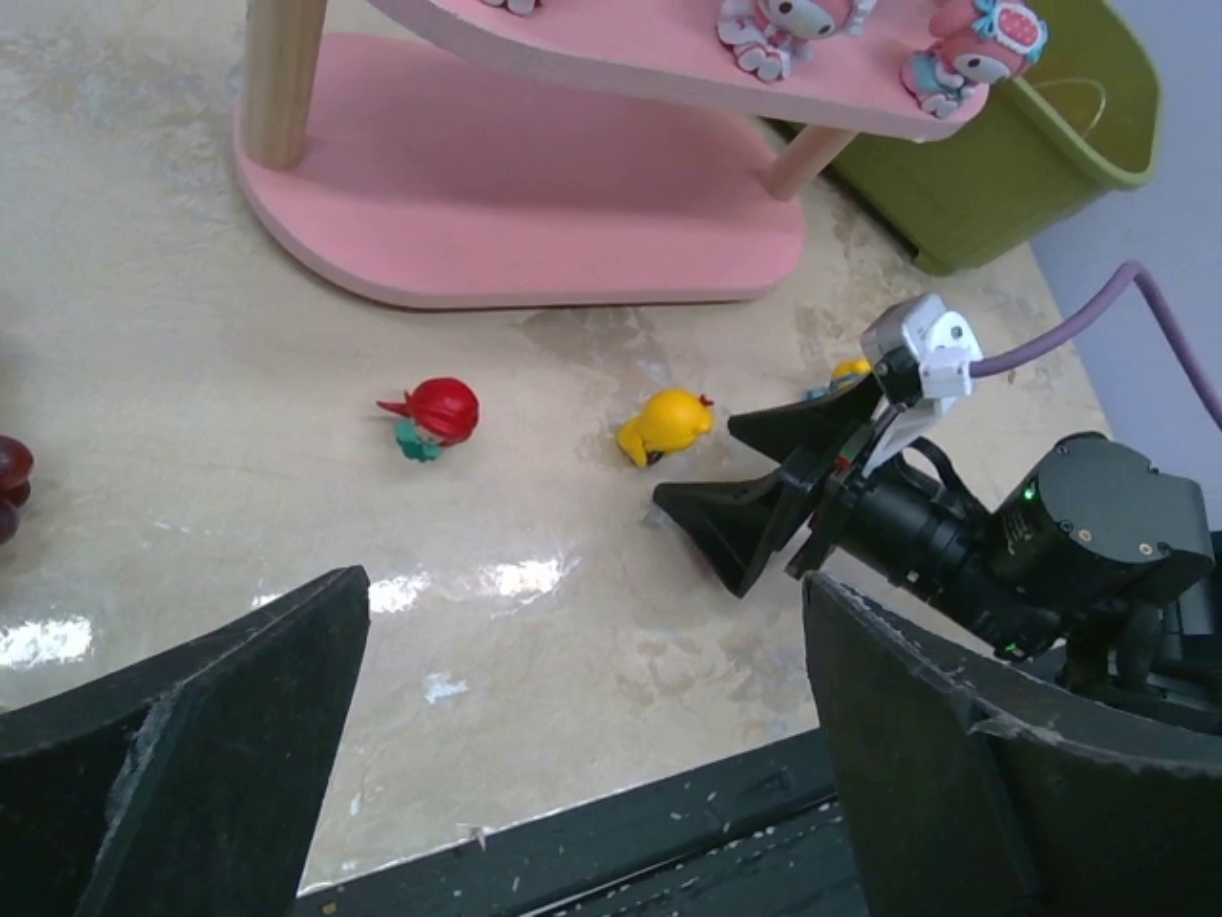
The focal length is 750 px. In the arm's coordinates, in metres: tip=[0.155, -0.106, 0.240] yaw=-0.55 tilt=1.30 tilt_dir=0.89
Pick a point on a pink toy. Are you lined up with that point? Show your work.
Pink toy: at (990, 39)
Spot straight below the gripper: (375, 707)
Offset right in the image: about 0.192 m
Offset up in the image: about 0.276 m
Image right, in the arm's axes = (cos(yaw), sin(yaw)) = (cos(-0.55), sin(-0.55)) = (0.853, -0.523)
Image up, in the arm's axes = (-sin(yaw), cos(yaw)) = (0.523, 0.853)
Move = offset right * image right + offset up * image up = 0.192 * (0.853, -0.523) + 0.276 * (0.523, 0.853) = (0.308, 0.135) m
New position = tip + move = (0.155, -0.106) + (0.308, 0.135) = (0.463, 0.029) m
Length of the move = sqrt(0.308^2 + 0.135^2) = 0.336 m
Lined up (within 0.02 m)? 0.336 >= 0.02, so no
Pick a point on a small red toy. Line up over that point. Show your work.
Small red toy: at (14, 457)
Spot straight below the gripper: (375, 707)
Offset right in the image: about -0.149 m
Offset up in the image: about 0.076 m
Image right, in the arm's axes = (cos(yaw), sin(yaw)) = (cos(-0.55), sin(-0.55)) = (0.853, -0.523)
Image up, in the arm's axes = (-sin(yaw), cos(yaw)) = (0.523, 0.853)
Move = offset right * image right + offset up * image up = -0.149 * (0.853, -0.523) + 0.076 * (0.523, 0.853) = (-0.087, 0.143) m
New position = tip + move = (0.155, -0.106) + (-0.087, 0.143) = (0.068, 0.037) m
Length of the move = sqrt((-0.087)^2 + 0.143^2) = 0.167 m
Already lined up (within 0.02 m)? 0.167 >= 0.02, so no
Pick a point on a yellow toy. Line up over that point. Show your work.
Yellow toy: at (676, 415)
Spot straight below the gripper: (375, 707)
Offset right in the image: about 0.131 m
Offset up in the image: about 0.157 m
Image right, in the arm's axes = (cos(yaw), sin(yaw)) = (cos(-0.55), sin(-0.55)) = (0.853, -0.523)
Image up, in the arm's axes = (-sin(yaw), cos(yaw)) = (0.523, 0.853)
Move = offset right * image right + offset up * image up = 0.131 * (0.853, -0.523) + 0.157 * (0.523, 0.853) = (0.194, 0.065) m
New position = tip + move = (0.155, -0.106) + (0.194, 0.065) = (0.349, -0.041) m
Length of the move = sqrt(0.194^2 + 0.065^2) = 0.205 m
Already lined up (within 0.02 m)? 0.205 >= 0.02, so no
